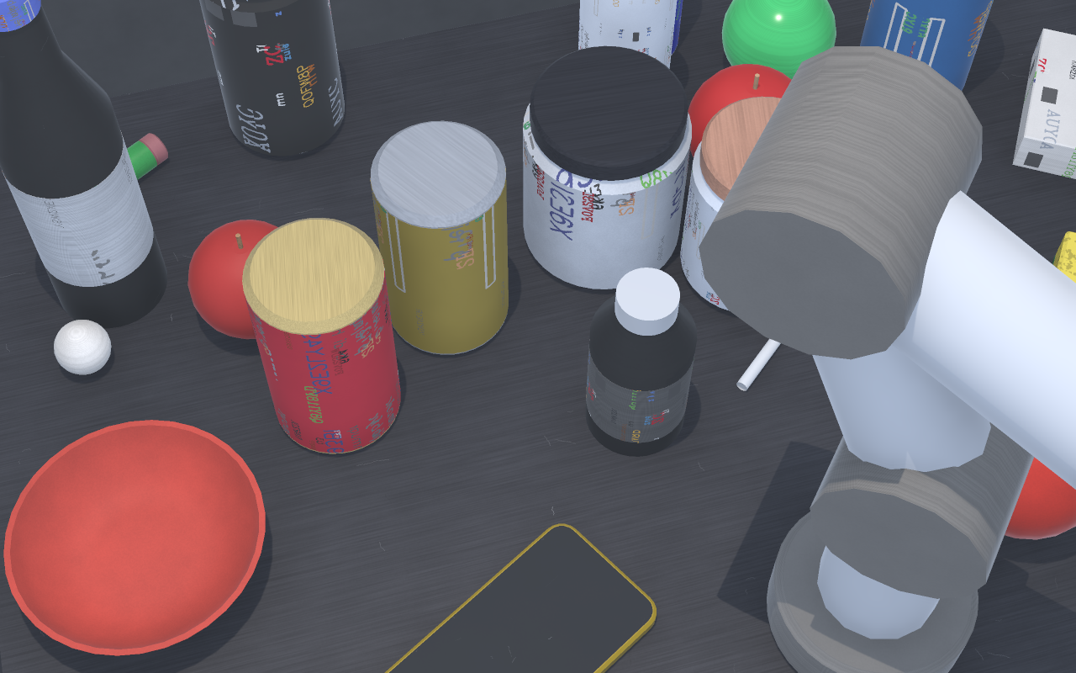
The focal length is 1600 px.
Prompt: The bottle at (x=640, y=365) and the ball at (x=777, y=32): distance, in meters? Answer in JSON.
Response: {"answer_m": 0.256}

Prompt: Depth estimate for the jar at (x=604, y=165), please. Give it in meters. Answer in JSON.
Response: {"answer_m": 0.792}

Prompt: How far from the spot at pixel (x=864, y=228) is the jar at (x=604, y=165), in meters? Answer in JSON.
Response: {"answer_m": 0.301}

Prompt: distance camera the ball at (x=777, y=32)
Give it in meters. Answer in JSON.
Response: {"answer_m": 0.909}

Prompt: From the camera, how far is the bottle at (x=640, y=365), in meters? Answer in JSON.
Response: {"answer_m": 0.758}

